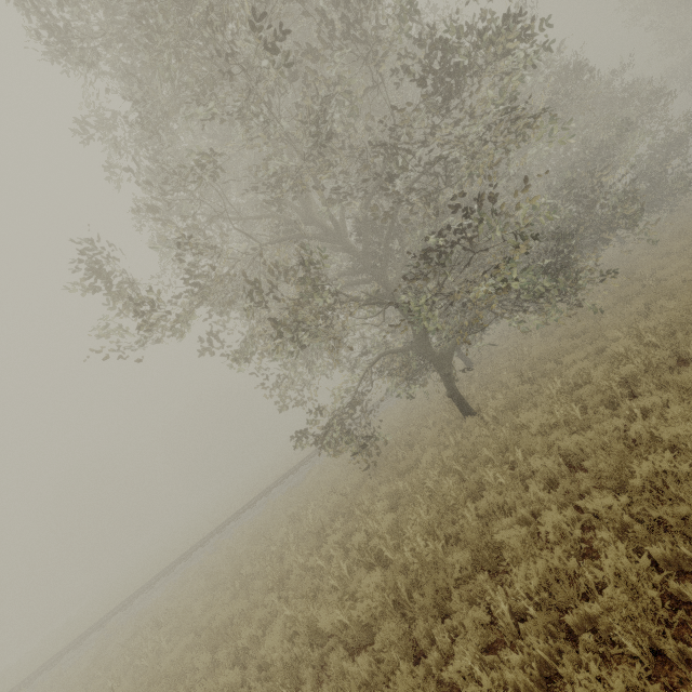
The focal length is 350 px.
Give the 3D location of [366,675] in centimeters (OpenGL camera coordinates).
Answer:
(30, -488, -512)

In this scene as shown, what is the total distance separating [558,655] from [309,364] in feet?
40.9

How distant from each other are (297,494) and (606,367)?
50.4 ft

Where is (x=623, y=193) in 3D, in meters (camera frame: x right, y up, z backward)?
(9.86, 5.44, -12.30)

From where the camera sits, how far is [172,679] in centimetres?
870

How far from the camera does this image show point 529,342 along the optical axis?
1512 centimetres

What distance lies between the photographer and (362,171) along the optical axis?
27.7 feet

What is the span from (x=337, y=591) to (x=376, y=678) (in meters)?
2.72

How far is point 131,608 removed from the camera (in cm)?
1822

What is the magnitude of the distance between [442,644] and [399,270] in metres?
10.1

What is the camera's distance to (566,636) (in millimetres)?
4031

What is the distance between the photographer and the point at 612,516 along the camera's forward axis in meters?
4.75

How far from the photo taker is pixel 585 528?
17.4ft

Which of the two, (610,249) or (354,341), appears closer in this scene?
(354,341)

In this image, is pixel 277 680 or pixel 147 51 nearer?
pixel 277 680

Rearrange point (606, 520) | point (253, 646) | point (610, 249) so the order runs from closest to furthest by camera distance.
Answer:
point (606, 520), point (253, 646), point (610, 249)

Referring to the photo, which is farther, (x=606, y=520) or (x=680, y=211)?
(x=680, y=211)

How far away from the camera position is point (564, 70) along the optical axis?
14.0 m

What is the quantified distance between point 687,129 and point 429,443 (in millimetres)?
20334

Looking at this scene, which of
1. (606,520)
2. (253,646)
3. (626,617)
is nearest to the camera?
(626,617)

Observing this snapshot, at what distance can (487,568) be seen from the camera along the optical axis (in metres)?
5.65
